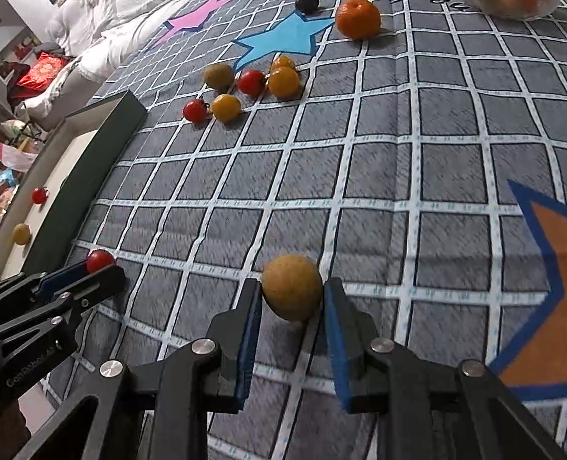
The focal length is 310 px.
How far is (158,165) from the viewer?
0.232 metres

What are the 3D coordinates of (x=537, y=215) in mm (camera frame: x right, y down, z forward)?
(115, -5, 105)

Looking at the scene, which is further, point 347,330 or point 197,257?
point 197,257

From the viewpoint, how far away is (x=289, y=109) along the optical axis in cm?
20.2

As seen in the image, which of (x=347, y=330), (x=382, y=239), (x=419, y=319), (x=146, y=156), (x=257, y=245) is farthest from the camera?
(x=146, y=156)

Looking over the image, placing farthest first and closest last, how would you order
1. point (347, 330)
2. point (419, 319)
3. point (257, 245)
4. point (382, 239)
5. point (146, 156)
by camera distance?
point (146, 156) → point (257, 245) → point (382, 239) → point (419, 319) → point (347, 330)

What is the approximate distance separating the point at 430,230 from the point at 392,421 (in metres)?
0.093

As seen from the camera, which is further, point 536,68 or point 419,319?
point 536,68

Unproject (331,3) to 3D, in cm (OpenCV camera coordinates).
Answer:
(5.2, -25.2, 27.3)

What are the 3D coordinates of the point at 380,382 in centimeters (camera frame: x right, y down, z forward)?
(2.4, 3.9, 6.9)

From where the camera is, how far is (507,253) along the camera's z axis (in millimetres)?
105

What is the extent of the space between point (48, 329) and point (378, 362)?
0.139 metres

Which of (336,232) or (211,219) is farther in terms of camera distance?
(211,219)

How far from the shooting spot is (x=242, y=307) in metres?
0.100

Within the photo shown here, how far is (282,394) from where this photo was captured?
0.382 feet

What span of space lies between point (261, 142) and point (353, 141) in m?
0.062

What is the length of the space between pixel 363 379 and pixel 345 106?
0.534 ft

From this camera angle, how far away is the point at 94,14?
5.020ft

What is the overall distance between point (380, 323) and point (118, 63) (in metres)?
1.633

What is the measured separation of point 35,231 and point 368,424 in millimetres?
386

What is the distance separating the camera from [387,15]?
22.2cm

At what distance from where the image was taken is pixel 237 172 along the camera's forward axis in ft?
0.619

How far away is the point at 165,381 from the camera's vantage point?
0.212ft
